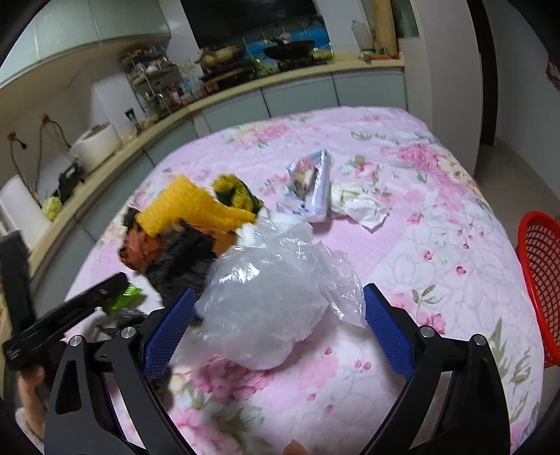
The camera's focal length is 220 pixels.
Which is closer to where the photo was taken from, the point at (196, 384) or the point at (312, 68)?
=> That would be the point at (196, 384).
Along the viewing direction, how far away is the point at (386, 332)? Answer in m. A rough figure will do.
=> About 0.08 m.
Can you tell me whether the point at (259, 186) or the point at (207, 337) is closer to the camera?
=> The point at (207, 337) is nearer.
What's the straight distance from the point at (196, 384) over to the point at (312, 68)? Answer in m. A rough figure will do.
=> Roughly 1.14 m.
What's the 3D distance the point at (259, 186) to the point at (197, 359)? Answer in m. A rough figure will do.
=> The distance is about 0.22 m.
I'd like the distance from the camera to the point at (332, 259). Answer in m. A rough figure will do.
=> It's roughly 0.13 m from the lens.
